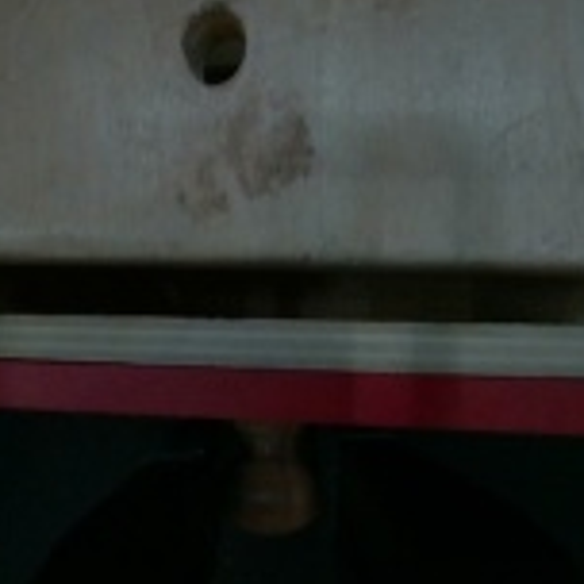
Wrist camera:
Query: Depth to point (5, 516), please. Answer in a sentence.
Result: The image puts point (5, 516) at a depth of 191 millimetres.
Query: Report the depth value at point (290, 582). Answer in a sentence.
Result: Along the camera's viewing axis, point (290, 582) is 178 millimetres out.
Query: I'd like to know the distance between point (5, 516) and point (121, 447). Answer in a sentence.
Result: The Euclidean distance from point (5, 516) to point (121, 447) measures 46 millimetres.
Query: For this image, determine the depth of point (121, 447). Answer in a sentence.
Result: The depth at point (121, 447) is 187 millimetres.
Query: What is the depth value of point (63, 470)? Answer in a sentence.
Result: The image puts point (63, 470) at a depth of 189 millimetres.
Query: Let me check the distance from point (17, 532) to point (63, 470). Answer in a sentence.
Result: The straight-line distance between point (17, 532) and point (63, 470) is 24 millimetres.
